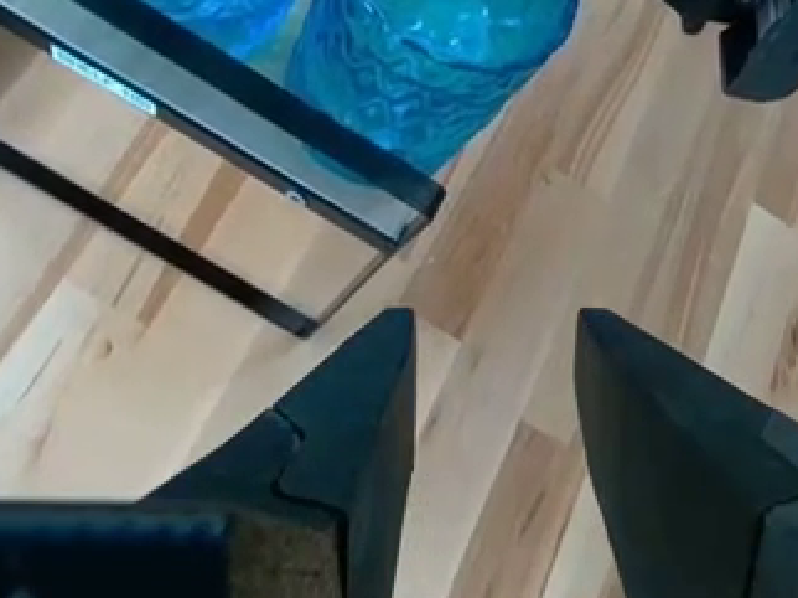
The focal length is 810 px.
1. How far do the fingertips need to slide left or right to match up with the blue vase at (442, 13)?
0.9 cm left
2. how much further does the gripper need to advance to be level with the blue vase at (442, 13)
9.2 cm
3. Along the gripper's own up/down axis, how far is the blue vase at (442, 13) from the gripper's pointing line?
3.4 cm up
